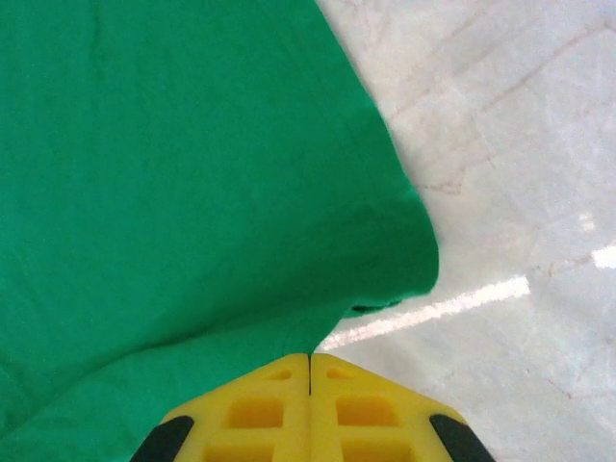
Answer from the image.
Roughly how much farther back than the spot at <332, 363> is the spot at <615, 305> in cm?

about 5.3 centimeters

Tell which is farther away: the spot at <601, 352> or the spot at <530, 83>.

the spot at <601, 352>

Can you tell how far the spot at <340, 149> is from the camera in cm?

about 15.5 centimeters

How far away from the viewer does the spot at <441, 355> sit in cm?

about 17.3 centimeters

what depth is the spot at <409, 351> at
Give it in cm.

about 17.9 centimeters

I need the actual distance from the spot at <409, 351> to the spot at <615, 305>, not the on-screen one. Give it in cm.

about 8.2 centimeters

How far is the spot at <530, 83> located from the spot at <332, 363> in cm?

about 11.1 centimeters

